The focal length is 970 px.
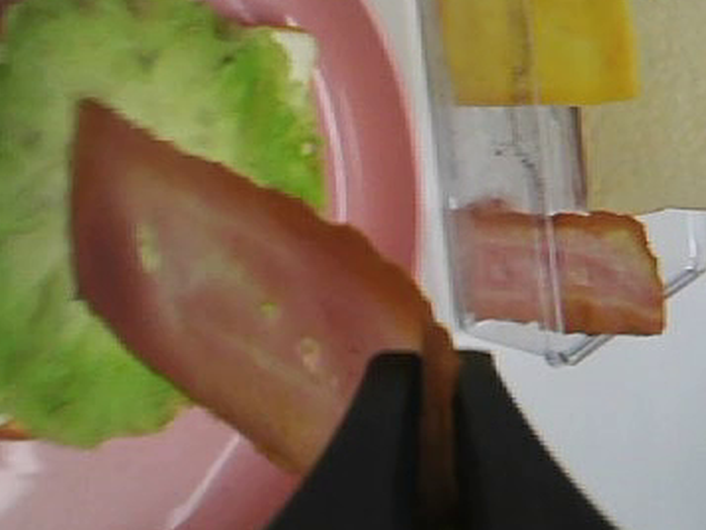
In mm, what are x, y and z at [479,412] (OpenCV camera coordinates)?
(13, 15, 100)

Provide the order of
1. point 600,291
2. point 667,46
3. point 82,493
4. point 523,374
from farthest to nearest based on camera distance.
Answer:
point 523,374
point 667,46
point 600,291
point 82,493

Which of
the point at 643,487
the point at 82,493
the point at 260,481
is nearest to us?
the point at 82,493

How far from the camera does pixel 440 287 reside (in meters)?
0.387

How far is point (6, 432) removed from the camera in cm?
24.1

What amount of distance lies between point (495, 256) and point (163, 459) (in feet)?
0.482

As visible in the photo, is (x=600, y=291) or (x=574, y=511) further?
(x=600, y=291)

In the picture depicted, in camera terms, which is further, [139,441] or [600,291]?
[600,291]

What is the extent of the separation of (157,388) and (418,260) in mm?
100

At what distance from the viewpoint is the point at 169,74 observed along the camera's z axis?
0.253 metres

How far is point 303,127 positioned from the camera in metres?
0.280

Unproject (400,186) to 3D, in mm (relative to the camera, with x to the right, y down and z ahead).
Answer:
(15, -26, 318)

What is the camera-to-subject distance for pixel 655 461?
53.2 cm

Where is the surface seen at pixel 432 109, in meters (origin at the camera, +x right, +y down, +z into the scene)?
(0.031, -0.060, 0.375)

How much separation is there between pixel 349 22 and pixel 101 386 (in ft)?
0.423

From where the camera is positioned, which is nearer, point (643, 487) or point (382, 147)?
point (382, 147)

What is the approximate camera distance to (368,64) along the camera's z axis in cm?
30.4

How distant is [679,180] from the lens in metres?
0.416

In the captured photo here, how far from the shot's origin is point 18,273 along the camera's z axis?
22.9 centimetres

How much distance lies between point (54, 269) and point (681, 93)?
0.280 metres

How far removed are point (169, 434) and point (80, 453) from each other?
2.8 centimetres

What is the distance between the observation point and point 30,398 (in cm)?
23.7

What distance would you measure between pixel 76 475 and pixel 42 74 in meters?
0.107
